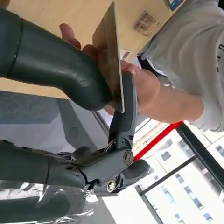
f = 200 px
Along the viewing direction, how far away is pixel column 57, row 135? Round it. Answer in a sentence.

Seen from the camera, pixel column 57, row 135 lies at a depth of 97 inches.

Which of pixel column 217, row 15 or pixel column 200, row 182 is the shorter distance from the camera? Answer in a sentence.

Comparing pixel column 217, row 15 and pixel column 200, row 182, the smaller distance from the camera belongs to pixel column 217, row 15.

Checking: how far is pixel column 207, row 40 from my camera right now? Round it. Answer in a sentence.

The camera is separated from pixel column 207, row 40 by 31 inches.

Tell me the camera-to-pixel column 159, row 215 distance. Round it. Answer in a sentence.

Pixel column 159, row 215 is at a depth of 144 inches.

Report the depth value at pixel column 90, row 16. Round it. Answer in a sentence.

The estimated depth of pixel column 90, row 16 from the camera is 17 inches.

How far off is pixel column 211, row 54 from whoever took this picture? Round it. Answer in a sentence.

The range from the camera to pixel column 211, row 54 is 30 inches.

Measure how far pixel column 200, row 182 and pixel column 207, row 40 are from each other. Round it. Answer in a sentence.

Taking depth into account, pixel column 200, row 182 and pixel column 207, row 40 are 124 inches apart.

